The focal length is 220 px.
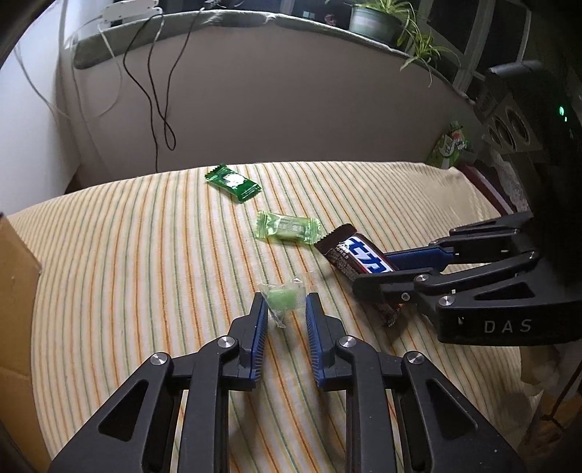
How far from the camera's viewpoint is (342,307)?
13.8cm

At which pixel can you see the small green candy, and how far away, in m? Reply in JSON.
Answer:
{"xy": [282, 298], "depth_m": 0.118}

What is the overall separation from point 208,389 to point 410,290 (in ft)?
0.32

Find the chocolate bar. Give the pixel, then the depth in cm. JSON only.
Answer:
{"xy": [358, 255], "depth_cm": 14.1}

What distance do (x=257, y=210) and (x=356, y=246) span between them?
0.266 feet

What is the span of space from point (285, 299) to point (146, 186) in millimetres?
158

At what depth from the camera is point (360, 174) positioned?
23.6cm

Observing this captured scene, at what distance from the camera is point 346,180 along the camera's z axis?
0.22 m

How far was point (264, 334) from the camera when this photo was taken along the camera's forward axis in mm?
100

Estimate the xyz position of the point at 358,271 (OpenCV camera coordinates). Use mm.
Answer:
(46, 19, 136)

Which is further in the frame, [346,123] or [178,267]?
[346,123]

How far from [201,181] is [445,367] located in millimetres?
254

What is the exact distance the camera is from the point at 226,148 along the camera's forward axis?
1.617ft

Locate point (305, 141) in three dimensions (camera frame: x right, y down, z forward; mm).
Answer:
(49, -260, 543)

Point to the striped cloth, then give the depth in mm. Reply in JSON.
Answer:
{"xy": [109, 255], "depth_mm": 124}

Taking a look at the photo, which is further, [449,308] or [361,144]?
[361,144]

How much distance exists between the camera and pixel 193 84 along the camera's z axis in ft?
1.13

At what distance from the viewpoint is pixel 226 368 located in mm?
69

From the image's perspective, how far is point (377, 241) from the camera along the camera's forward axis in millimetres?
179

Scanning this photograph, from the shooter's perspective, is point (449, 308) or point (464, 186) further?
point (464, 186)
